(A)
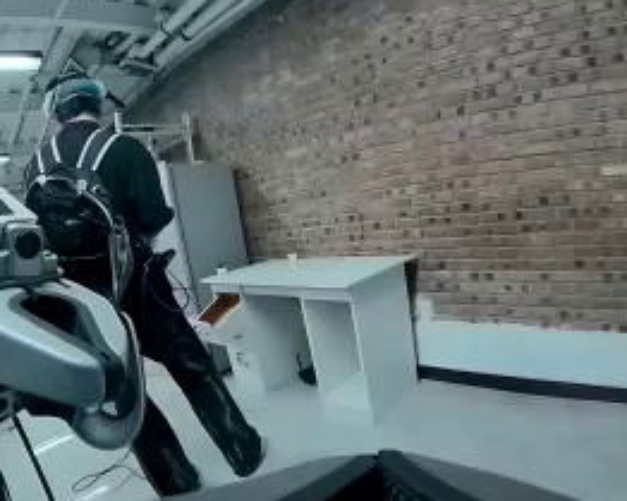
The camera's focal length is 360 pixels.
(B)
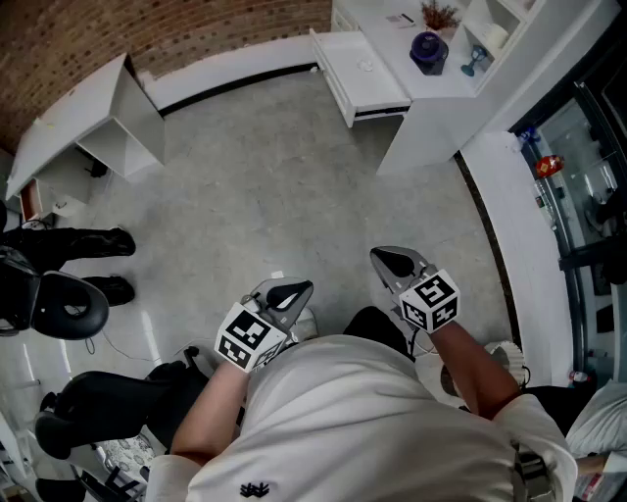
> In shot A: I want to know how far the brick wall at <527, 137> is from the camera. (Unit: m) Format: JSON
{"answer_m": 1.4}
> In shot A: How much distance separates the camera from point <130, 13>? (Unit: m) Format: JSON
{"answer_m": 2.6}
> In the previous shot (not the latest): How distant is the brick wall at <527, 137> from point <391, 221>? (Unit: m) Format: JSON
{"answer_m": 0.9}
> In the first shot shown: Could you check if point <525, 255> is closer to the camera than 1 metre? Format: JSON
{"answer": false}
